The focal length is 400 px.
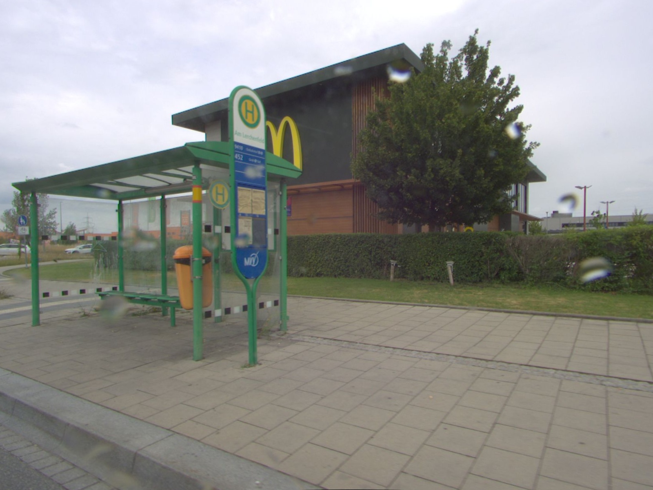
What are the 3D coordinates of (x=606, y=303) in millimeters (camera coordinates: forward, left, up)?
(7020, -5128, -1023)

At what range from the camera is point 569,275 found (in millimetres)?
9969

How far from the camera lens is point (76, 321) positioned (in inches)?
296

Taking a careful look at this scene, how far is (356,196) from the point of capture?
64.7 feet

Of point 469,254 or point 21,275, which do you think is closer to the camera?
point 469,254

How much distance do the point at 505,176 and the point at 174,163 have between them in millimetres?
8654

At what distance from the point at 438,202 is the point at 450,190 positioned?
83cm

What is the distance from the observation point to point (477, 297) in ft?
26.8

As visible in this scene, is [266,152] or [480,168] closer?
[266,152]

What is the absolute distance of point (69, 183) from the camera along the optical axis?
21.7 feet

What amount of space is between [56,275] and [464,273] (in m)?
16.8

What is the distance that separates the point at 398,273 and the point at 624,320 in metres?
6.85

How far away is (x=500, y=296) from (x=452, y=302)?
1375 millimetres

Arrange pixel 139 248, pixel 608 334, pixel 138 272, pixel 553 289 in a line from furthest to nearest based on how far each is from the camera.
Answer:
pixel 139 248
pixel 138 272
pixel 553 289
pixel 608 334

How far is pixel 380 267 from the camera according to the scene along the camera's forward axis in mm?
12411

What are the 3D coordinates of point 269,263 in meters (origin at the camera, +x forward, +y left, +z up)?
(4.65, 0.65, -0.20)

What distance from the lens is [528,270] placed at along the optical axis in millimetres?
9630

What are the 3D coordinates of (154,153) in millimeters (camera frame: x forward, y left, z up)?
(4873, 2017, 1034)

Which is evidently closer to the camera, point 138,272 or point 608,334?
point 608,334

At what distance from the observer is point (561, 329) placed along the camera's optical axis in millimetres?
5473

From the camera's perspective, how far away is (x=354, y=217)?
19852mm

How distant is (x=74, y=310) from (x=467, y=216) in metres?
9.94

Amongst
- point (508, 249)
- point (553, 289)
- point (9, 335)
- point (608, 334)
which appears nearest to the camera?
point (608, 334)
